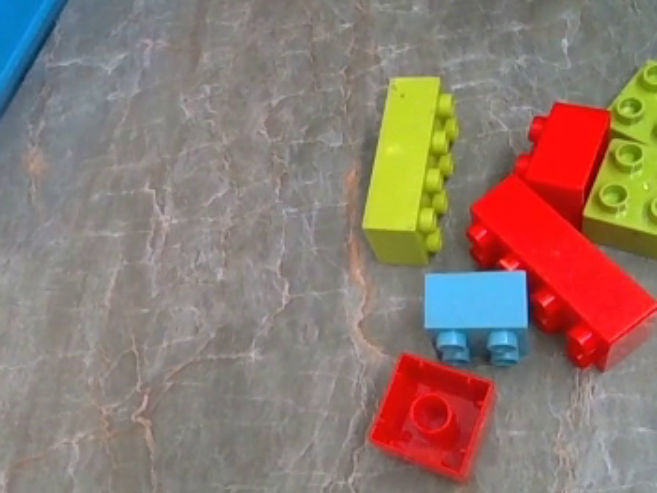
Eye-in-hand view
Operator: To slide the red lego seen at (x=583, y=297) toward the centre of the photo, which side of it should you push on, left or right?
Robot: right
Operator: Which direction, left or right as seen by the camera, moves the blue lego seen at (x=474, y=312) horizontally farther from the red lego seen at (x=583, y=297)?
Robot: left
